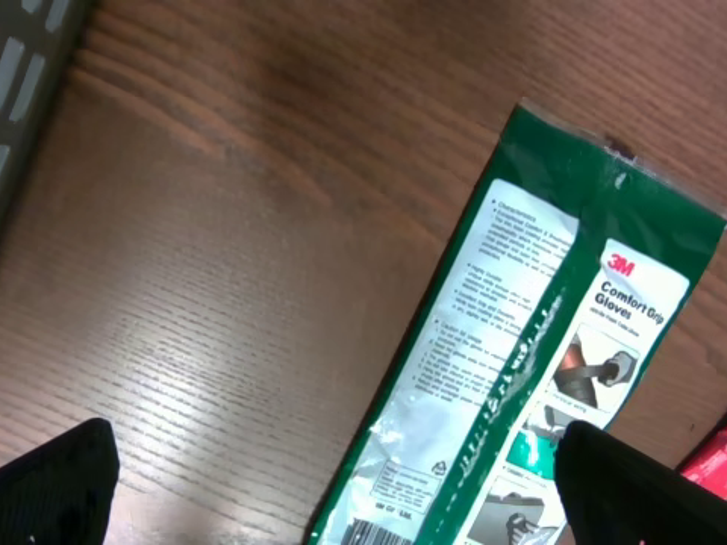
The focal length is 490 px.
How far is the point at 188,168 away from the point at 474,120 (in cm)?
14.9

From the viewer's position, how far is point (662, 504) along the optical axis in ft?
0.21

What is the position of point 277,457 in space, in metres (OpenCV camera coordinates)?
(-0.047, 0.102, 0.266)

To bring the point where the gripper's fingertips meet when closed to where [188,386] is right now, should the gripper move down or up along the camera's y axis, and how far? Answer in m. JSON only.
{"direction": "down", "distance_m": 0.026}

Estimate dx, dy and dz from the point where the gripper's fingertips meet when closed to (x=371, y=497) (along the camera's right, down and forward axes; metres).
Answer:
(0.011, 0.088, 0.172)

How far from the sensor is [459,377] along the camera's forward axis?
10.45 inches

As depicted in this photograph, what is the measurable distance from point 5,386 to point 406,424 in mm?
208

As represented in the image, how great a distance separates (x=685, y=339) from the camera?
299mm

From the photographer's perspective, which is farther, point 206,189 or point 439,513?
point 439,513

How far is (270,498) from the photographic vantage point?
10.58 inches

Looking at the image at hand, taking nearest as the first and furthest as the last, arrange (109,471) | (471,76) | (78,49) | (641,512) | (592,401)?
(641,512)
(109,471)
(78,49)
(471,76)
(592,401)

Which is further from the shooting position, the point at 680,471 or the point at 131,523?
the point at 680,471

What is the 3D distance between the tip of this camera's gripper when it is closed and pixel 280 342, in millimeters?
167

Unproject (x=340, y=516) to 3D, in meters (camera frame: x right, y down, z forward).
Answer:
(-0.013, 0.133, 0.266)

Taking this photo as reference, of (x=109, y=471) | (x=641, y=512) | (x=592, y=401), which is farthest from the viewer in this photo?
(x=592, y=401)

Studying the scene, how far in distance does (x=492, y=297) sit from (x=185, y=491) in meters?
0.20

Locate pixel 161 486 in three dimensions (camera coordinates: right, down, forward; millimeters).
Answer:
(-109, 116, 257)

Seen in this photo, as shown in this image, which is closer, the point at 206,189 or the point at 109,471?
the point at 109,471

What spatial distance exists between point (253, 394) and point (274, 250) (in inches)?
3.06

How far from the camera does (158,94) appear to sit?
232 mm

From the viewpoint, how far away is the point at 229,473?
0.26 m

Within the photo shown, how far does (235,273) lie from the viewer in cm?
24.9

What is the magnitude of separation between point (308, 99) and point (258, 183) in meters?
0.05

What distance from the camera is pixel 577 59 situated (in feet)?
0.87

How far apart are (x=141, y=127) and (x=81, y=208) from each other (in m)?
0.05

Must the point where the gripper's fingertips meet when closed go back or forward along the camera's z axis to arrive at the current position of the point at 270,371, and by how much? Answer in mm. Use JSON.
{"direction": "forward", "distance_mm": 164}

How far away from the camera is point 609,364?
27.6 cm
